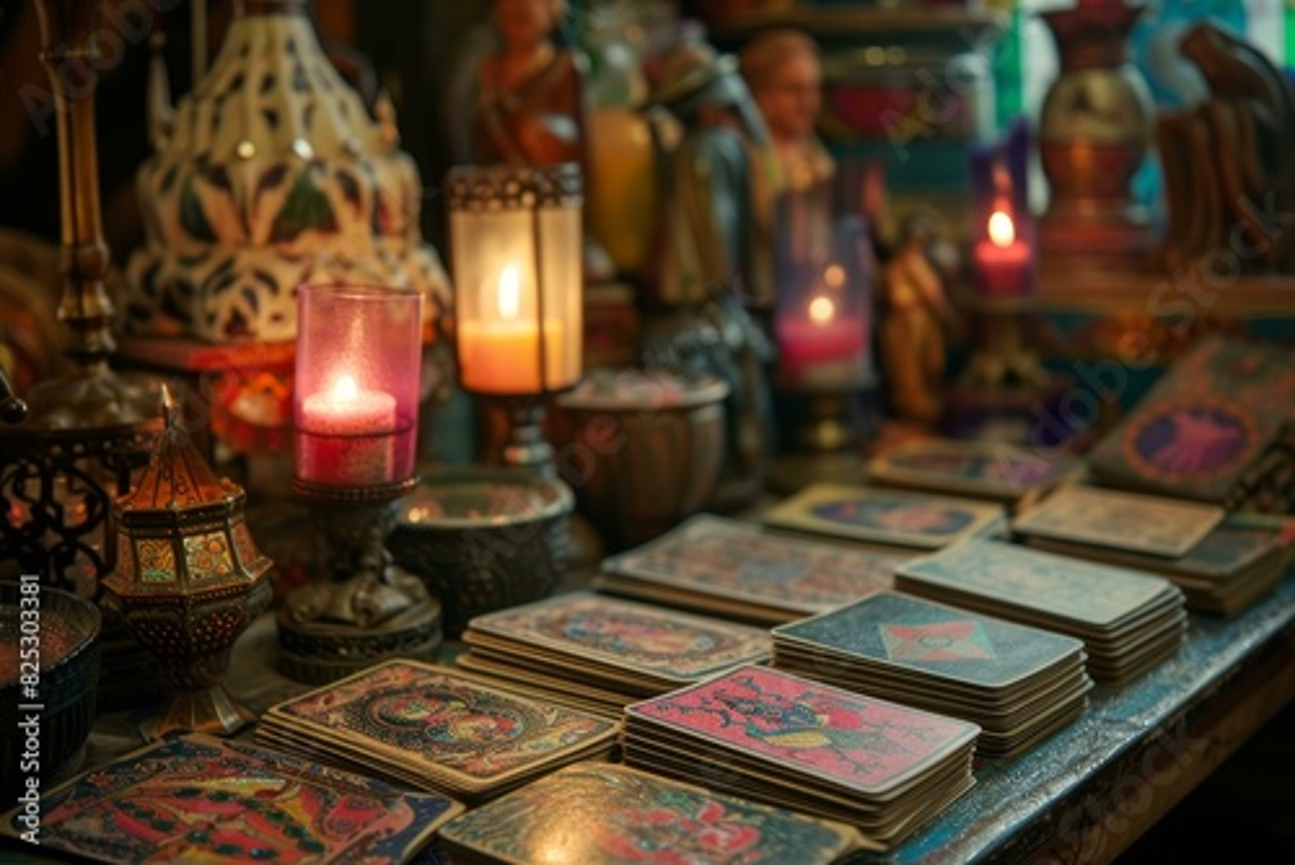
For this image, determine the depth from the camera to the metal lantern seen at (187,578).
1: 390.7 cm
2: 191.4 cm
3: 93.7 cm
3
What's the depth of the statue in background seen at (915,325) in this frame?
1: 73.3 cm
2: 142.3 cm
2
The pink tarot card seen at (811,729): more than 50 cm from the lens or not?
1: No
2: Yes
2
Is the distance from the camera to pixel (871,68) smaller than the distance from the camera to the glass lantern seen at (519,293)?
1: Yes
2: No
2
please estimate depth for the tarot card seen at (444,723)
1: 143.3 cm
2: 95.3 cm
2
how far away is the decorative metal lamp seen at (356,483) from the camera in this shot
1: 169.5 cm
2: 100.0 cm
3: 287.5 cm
2
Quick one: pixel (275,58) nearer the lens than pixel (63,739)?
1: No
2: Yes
1
